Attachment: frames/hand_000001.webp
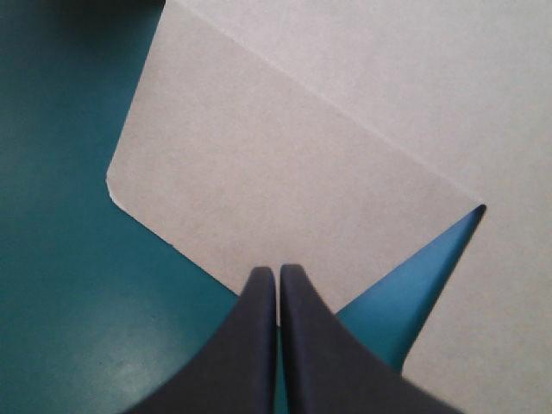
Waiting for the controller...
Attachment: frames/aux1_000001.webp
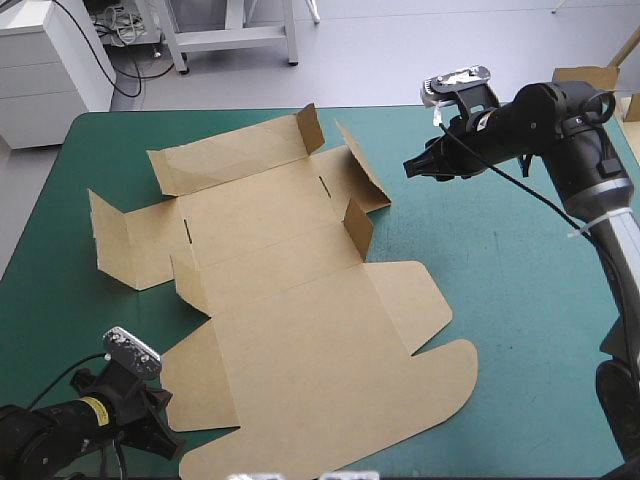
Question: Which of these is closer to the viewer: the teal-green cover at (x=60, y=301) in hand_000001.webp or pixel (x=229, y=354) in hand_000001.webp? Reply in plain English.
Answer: The nearer to the camera, of the teal-green cover at (x=60, y=301) in hand_000001.webp and pixel (x=229, y=354) in hand_000001.webp, is pixel (x=229, y=354) in hand_000001.webp.

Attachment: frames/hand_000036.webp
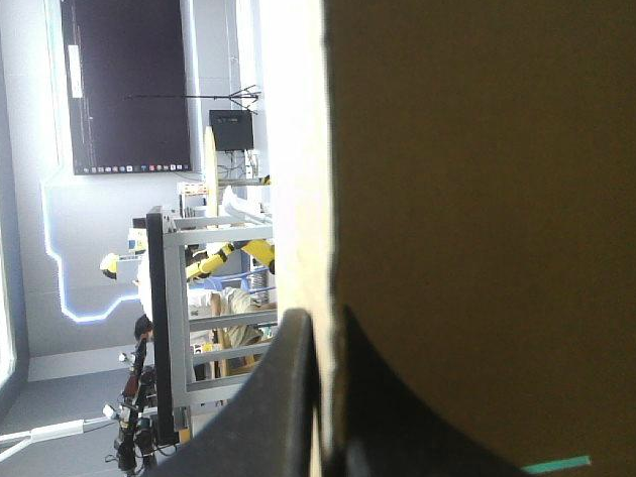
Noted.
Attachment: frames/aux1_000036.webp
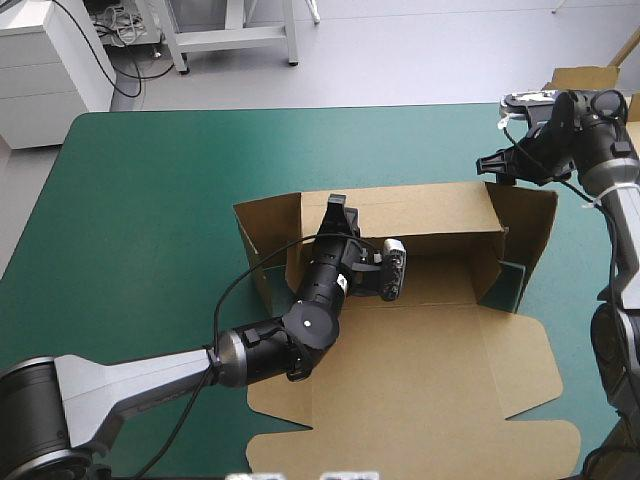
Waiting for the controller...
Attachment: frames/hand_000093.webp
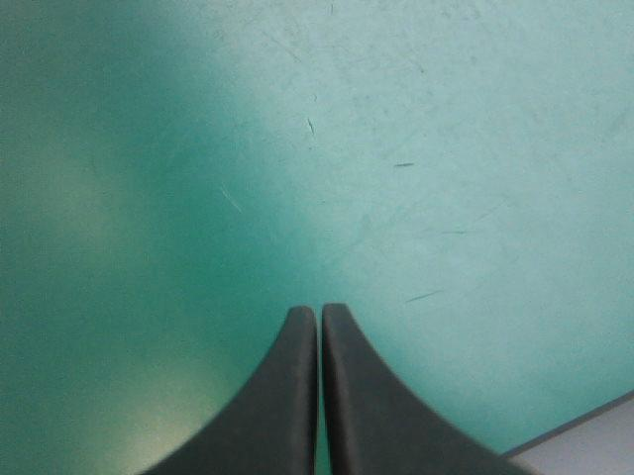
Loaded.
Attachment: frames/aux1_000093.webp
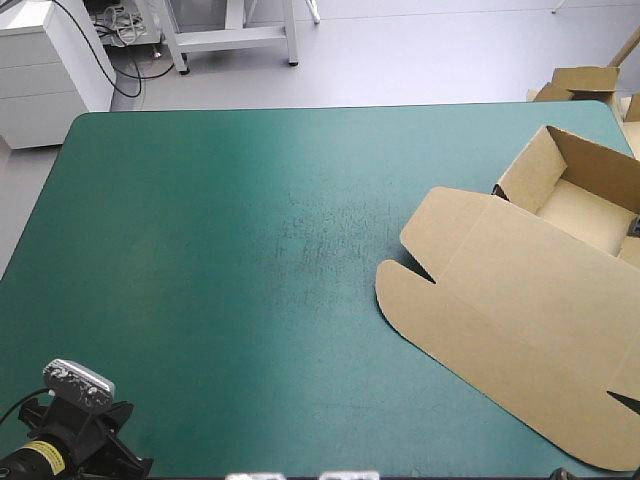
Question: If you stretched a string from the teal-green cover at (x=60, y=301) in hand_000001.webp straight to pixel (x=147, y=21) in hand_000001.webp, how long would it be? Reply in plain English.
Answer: The distance from the teal-green cover at (x=60, y=301) in hand_000001.webp to pixel (x=147, y=21) in hand_000001.webp is 5.2 inches.

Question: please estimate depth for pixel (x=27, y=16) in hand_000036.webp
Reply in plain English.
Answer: Pixel (x=27, y=16) in hand_000036.webp is at a depth of 79.3 inches.

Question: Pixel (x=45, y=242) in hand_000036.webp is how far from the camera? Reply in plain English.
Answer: The distance between the lens and pixel (x=45, y=242) in hand_000036.webp is 87.5 inches.

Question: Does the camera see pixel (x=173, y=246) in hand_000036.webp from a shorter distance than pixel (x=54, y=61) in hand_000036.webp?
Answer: Yes

